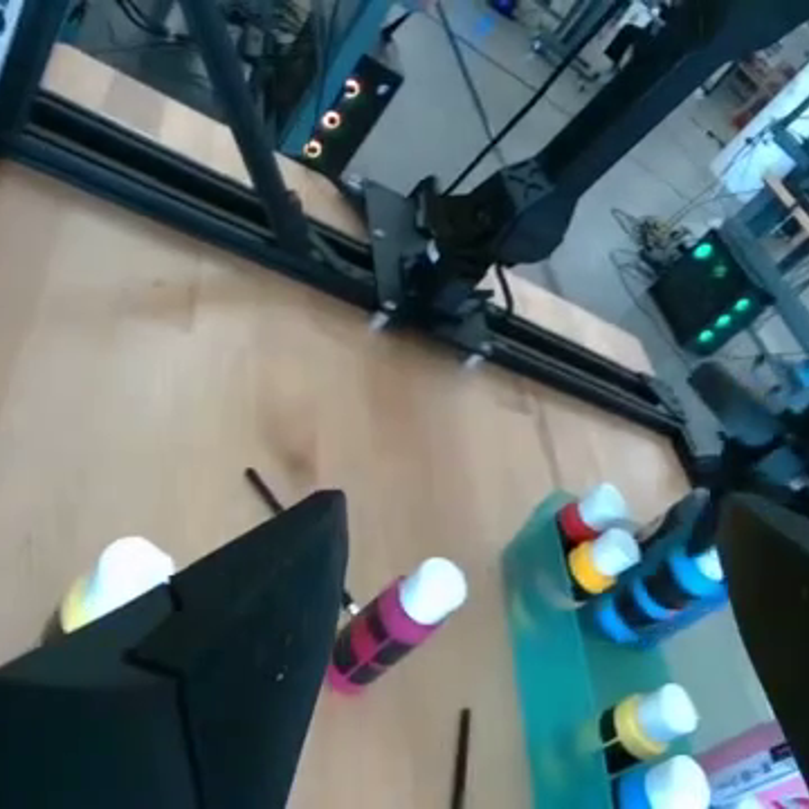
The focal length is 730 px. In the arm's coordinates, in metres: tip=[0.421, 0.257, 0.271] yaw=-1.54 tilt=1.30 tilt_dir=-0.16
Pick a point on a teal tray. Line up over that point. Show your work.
Teal tray: at (578, 673)
Going straight down, the gripper lands: below the picture
Error right in the picture ≈ 0.223 m
Error up in the picture ≈ 0.157 m
Picture right, in the arm's axes = (cos(yaw), sin(yaw)) = (cos(-1.54), sin(-1.54)) = (0.031, -1.000)
Picture up, in the arm's axes = (-sin(yaw), cos(yaw)) = (1.000, 0.031)
Move = error right · picture right + error up · picture up = 0.223 · (0.031, -1.000) + 0.157 · (1.000, 0.031) = (0.164, -0.218) m
Goal = tip + move = (0.421, 0.257) + (0.164, -0.218) = (0.585, 0.039) m
Length of the move = √(0.164² + (-0.218)²) = 0.273 m
Lined up before the move (within 0.02 m)? 0.273 ≥ 0.02, so no
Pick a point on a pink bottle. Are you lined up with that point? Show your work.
Pink bottle: at (423, 596)
Going straight down, the gripper lands: below the picture
Error right in the picture ≈ 0.092 m
Error up in the picture ≈ 0.138 m
Picture right, in the arm's axes = (cos(yaw), sin(yaw)) = (cos(-1.54), sin(-1.54)) = (0.031, -1.000)
Picture up, in the arm's axes = (-sin(yaw), cos(yaw)) = (1.000, 0.031)
Move = error right · picture right + error up · picture up = 0.092 · (0.031, -1.000) + 0.138 · (1.000, 0.031) = (0.141, -0.088) m
Goal = tip + move = (0.421, 0.257) + (0.141, -0.088) = (0.562, 0.169) m
Length of the move = √(0.141² + (-0.088)²) = 0.166 m
Lined up (within 0.02 m)? 0.166 ≥ 0.02, so no
